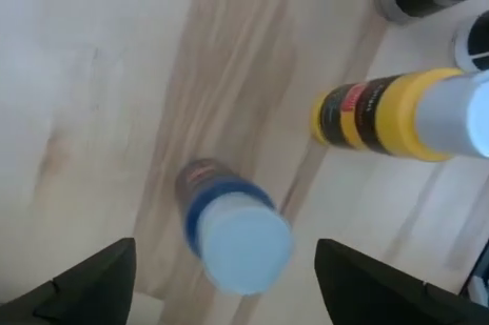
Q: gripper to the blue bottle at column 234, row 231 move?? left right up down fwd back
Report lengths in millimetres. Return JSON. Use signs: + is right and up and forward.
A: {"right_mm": -2, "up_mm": 13, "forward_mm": -11}
